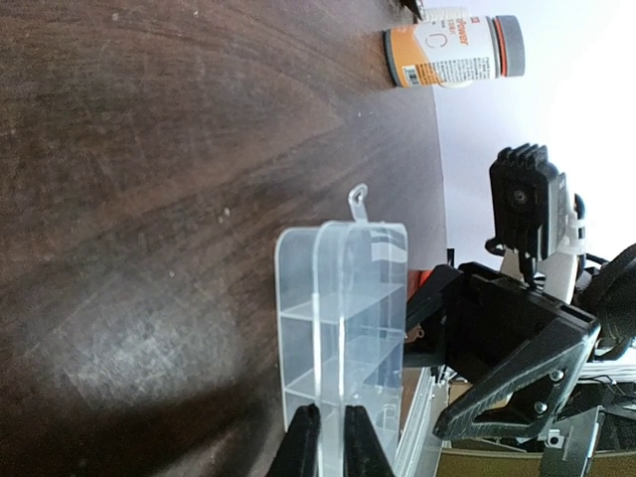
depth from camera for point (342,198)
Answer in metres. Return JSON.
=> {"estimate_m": 0.146}
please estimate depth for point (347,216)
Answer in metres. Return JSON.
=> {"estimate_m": 0.152}
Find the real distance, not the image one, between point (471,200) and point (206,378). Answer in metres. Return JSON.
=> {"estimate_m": 0.654}
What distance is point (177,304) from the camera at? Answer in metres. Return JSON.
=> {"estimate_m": 0.065}
